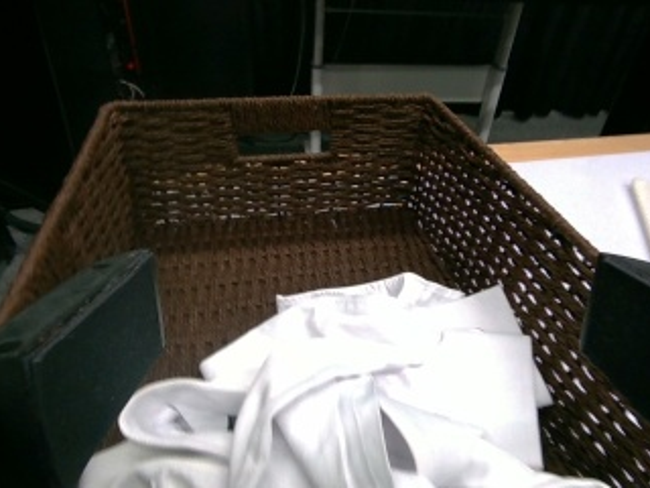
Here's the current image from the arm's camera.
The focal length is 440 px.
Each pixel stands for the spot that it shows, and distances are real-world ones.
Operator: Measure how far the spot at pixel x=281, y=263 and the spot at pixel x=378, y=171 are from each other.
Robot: Looks like 4.8 inches.
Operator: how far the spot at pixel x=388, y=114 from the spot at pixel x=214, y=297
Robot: My estimate is 8.1 inches.
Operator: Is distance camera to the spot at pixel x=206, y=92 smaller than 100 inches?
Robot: Yes.
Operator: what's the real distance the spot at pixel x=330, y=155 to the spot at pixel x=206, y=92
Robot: They're about 51.2 inches apart.
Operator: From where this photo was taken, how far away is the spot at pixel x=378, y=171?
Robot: I'd say 15.7 inches.
